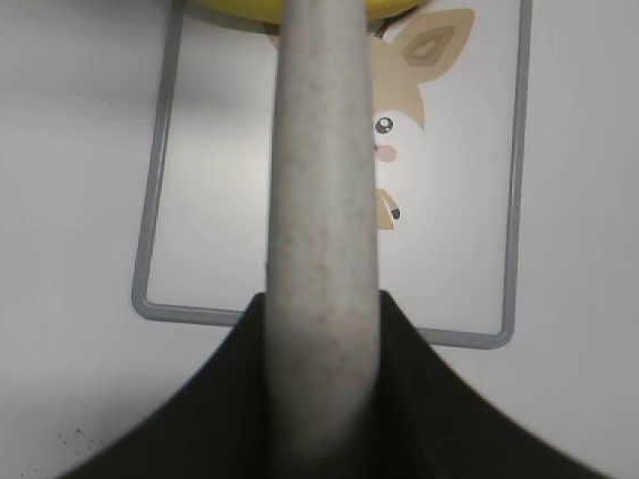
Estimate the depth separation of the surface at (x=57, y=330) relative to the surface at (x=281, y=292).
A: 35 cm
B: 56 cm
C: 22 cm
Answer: C
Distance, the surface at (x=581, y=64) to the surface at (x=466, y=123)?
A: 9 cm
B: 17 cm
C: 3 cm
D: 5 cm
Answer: A
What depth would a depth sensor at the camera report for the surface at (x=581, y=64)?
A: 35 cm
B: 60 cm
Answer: A
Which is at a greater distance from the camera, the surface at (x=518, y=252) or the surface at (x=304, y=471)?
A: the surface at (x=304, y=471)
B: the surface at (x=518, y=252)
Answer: B
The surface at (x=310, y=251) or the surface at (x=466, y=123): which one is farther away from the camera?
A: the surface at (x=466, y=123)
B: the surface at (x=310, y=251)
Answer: A
